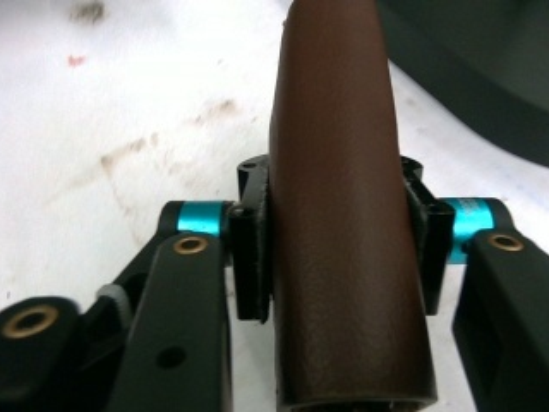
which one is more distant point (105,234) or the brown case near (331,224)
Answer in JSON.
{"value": "point (105,234)"}
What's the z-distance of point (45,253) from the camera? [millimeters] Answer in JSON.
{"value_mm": 170}
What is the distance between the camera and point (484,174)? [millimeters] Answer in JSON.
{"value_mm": 168}
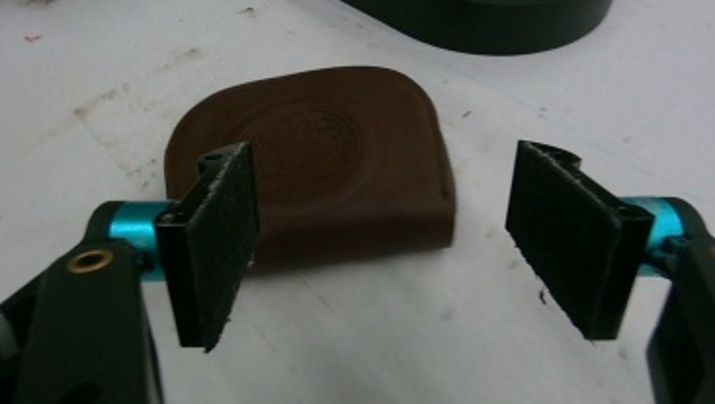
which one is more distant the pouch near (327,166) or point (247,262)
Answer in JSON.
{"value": "pouch near (327,166)"}
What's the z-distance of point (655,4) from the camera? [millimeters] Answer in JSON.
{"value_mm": 254}
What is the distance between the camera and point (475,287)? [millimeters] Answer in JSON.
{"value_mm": 153}
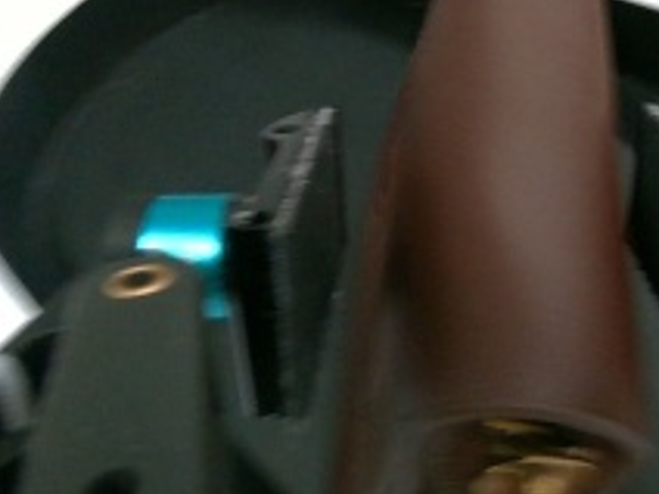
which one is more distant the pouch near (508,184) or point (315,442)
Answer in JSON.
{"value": "point (315,442)"}
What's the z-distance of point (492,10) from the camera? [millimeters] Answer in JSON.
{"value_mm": 92}
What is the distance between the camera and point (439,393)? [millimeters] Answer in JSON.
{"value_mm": 74}
